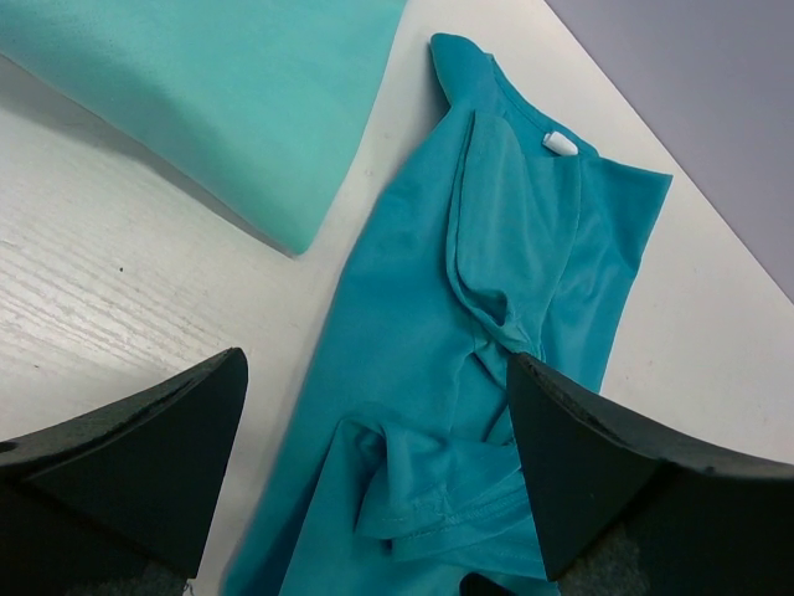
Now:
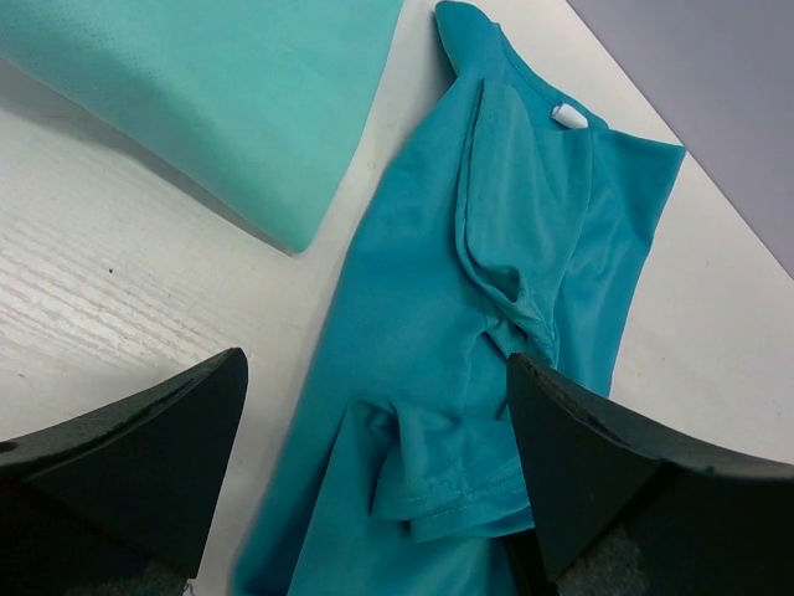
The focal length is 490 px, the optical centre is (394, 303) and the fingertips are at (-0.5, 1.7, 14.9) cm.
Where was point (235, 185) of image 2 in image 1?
[239, 190]
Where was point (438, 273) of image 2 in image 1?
[429, 296]
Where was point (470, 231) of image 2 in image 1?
[461, 256]
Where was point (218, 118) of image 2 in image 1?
[225, 127]
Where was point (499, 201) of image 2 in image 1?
[489, 227]
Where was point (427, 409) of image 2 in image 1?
[415, 431]
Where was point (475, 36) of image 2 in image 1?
[469, 68]
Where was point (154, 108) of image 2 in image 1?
[166, 118]
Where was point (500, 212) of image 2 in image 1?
[490, 238]
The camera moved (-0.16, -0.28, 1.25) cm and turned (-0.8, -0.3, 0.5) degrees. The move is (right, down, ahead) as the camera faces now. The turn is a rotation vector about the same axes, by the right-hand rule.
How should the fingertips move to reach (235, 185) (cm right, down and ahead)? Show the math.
Match in image 1: (239, 190)
Lens distortion: small
Without the rotation = (239, 190) rotated by (0.8, 0.3, -0.5) degrees = (240, 184)
Shift in x = 240 − 235 = 5 px, too small to triangulate
Depth by eye ≈ 20.0 cm
Right of the camera = (x − centre x) × depth ÷ focal length = (235 − 394) × 20.0 ÷ 490 = -6.5 cm
Down from the camera = (y − centre y) × depth ÷ focal length = (185 − 303) × 20.0 ÷ 490 = -4.8 cm
Offset = (right, down, depth) − fingertips = (-6.5, -4.8, 20.0) − (-0.5, 1.7, 14.9) = (-6.0, -6.5, 5.1) cm
Would closing now pinch that exact spot? no
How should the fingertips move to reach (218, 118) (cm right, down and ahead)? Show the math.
Match in image 1: (225, 127)
Lens distortion: small
Without the rotation = (225, 127) rotated by (0.8, 0.3, -0.5) degrees = (225, 121)
Shift in x = 225 − 218 = 7 px, too small to triangulate
Depth by eye ≈ 18.4 cm
Right of the camera = (x − centre x) × depth ÷ focal length = (218 − 394) × 18.4 ÷ 490 = -6.6 cm
Down from the camera = (y − centre y) × depth ÷ focal length = (118 − 303) × 18.4 ÷ 490 = -6.9 cm
Offset = (right, down, depth) − fingertips = (-6.6, -6.9, 18.4) − (-0.5, 1.7, 14.9) = (-6.1, -8.6, 3.5) cm
Would closing now pinch that exact spot? no
